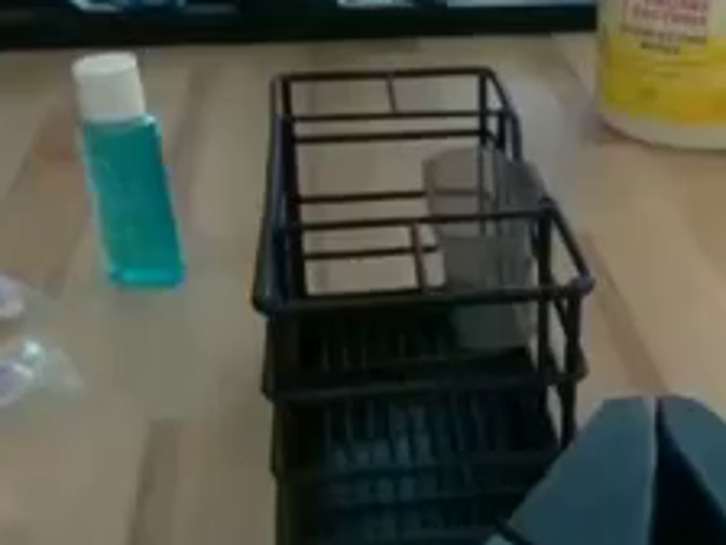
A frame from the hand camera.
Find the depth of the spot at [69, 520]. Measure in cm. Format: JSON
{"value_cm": 32.5}

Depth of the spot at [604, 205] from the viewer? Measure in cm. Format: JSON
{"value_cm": 48.0}

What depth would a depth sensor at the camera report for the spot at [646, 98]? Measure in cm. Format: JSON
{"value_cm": 52.4}

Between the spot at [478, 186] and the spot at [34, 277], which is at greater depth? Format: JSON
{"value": "spot at [34, 277]"}

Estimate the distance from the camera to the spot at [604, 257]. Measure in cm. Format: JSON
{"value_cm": 43.7}

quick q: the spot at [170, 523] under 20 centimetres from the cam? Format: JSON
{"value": false}

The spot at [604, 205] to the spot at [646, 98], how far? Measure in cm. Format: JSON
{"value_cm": 8.0}

